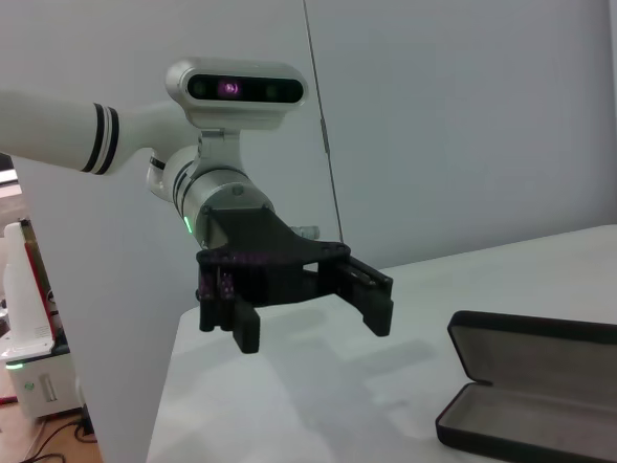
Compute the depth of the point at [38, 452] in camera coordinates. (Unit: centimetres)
181.4 centimetres
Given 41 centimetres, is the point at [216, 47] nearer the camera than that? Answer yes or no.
No
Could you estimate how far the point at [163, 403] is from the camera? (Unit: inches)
21.9 inches
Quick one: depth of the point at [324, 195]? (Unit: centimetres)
76.7 centimetres
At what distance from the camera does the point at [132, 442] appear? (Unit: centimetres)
85.5 centimetres
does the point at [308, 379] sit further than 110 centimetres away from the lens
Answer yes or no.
No
